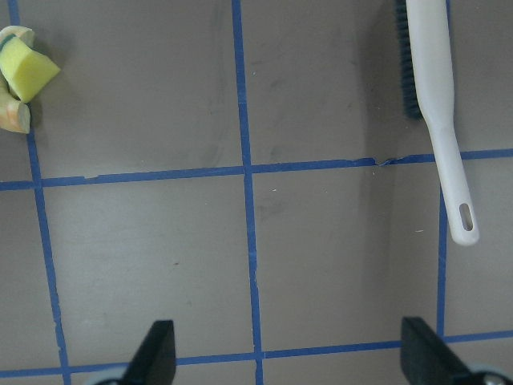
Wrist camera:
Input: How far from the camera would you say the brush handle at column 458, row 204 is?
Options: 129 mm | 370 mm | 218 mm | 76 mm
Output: 370 mm
